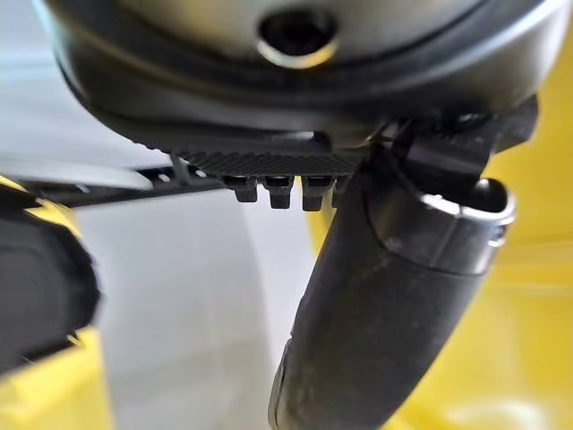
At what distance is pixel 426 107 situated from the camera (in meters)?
0.054

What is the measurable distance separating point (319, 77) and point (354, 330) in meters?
0.063

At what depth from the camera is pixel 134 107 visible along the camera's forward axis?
0.054 metres

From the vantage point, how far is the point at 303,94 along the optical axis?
53 millimetres

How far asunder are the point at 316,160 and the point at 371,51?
30 millimetres

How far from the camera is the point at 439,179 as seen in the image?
6.0 centimetres

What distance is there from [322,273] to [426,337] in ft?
0.104

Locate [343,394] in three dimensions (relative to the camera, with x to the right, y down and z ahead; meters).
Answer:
(0.014, 0.053, 0.086)

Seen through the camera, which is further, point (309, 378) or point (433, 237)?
point (309, 378)

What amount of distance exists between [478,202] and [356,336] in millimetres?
46

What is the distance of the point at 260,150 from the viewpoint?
6.7 centimetres

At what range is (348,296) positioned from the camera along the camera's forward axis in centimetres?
7.2

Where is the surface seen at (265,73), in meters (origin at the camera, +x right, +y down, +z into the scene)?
(-0.007, -0.029, 0.052)

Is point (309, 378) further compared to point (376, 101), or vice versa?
point (309, 378)

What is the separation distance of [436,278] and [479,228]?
0.015m

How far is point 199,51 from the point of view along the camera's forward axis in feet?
0.161

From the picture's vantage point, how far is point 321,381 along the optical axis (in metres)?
0.086

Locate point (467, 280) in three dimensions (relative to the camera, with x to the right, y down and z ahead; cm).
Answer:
(4.0, 1.3, 6.4)

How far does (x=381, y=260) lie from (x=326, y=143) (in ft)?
0.102

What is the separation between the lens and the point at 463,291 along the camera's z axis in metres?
0.065

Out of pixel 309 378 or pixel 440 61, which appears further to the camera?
pixel 309 378
